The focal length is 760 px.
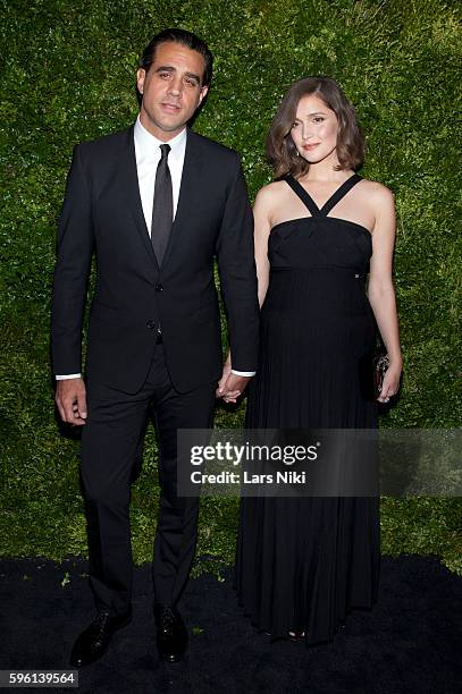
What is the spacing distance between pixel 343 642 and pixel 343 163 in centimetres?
201

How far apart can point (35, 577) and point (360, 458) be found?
168cm

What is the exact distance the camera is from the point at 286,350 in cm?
302

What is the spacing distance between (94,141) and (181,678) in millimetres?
2113

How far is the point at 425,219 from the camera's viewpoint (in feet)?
11.5

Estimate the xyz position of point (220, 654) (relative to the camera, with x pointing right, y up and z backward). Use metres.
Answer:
(-0.04, -1.28, -3.16)

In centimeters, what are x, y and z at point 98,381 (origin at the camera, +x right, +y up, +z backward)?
(-51, -13, -290)

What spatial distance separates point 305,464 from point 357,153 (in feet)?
4.21

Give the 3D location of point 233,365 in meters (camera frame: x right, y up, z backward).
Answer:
(0.01, -0.07, -3.01)

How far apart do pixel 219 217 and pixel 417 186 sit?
45.1 inches

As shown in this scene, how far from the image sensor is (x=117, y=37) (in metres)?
3.34

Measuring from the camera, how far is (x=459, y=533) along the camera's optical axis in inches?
156

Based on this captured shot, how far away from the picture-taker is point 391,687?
300 cm

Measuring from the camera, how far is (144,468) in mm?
3811

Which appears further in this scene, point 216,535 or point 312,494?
point 216,535

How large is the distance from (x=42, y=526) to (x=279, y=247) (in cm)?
195

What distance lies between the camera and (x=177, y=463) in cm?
307

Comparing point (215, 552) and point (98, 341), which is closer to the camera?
point (98, 341)

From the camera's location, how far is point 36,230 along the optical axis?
3.45 metres

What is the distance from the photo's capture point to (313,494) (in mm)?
3111

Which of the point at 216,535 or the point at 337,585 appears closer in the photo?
the point at 337,585
